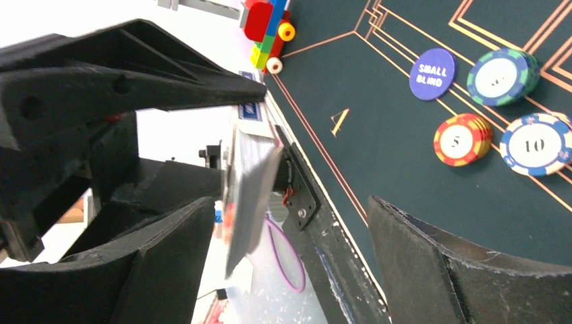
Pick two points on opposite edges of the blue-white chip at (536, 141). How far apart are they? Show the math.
True span ≈ 4.1 cm
Edges: (536, 113), (536, 176)
Span in pixels = 176 − 113 = 63 px
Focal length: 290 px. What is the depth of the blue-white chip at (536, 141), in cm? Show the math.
Distance = focal length × true span / span in pixels = 290 × 4.1 / 63 = 18.9 cm
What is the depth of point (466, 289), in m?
0.063
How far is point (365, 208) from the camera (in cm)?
35.1
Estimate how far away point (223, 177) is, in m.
0.208
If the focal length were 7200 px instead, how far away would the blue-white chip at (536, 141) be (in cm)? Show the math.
Distance = focal length × true span / span in pixels = 7200 × 4.1 / 63 = 468.6 cm
